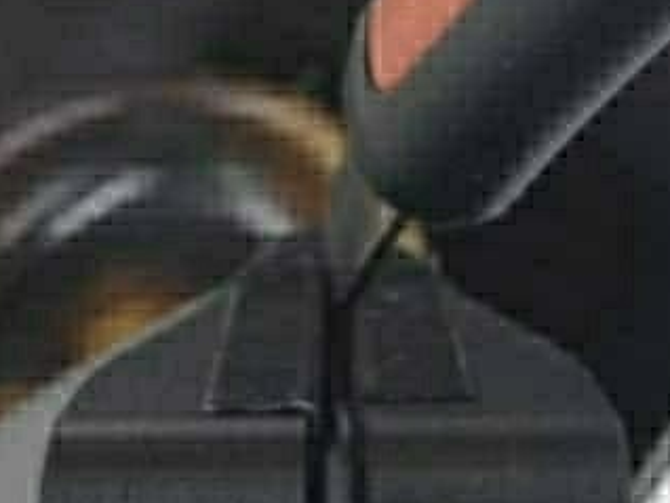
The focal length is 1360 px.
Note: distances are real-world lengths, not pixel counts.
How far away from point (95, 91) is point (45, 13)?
0.155ft

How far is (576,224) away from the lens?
0.40 m

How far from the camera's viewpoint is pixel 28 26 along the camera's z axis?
19.68 inches

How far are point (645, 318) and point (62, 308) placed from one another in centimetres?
17.8

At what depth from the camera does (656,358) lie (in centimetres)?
37.8

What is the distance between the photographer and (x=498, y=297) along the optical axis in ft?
1.31

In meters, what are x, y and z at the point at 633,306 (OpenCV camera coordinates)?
(0.085, 0.016, 0.385)

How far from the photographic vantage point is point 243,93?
0.45m

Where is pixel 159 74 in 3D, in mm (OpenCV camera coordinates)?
(-61, -61, 468)

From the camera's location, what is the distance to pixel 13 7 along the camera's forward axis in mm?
506

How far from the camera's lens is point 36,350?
0.43 m

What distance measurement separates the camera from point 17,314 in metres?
0.42

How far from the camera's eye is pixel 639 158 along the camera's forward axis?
400 millimetres

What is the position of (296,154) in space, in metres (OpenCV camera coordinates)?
(-0.012, -0.030, 0.422)
